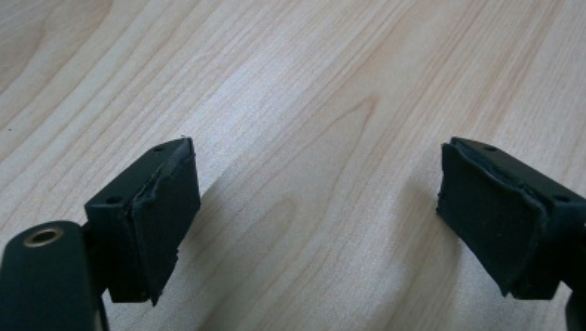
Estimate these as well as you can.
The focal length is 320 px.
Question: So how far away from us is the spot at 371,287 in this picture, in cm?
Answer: 9.1 cm

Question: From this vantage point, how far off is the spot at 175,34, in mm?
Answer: 132 mm

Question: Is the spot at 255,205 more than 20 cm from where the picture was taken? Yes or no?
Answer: No

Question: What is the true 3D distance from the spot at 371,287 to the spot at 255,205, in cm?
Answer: 4.2 cm

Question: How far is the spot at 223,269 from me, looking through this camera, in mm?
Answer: 93 mm

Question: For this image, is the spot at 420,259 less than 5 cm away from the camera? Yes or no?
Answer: No

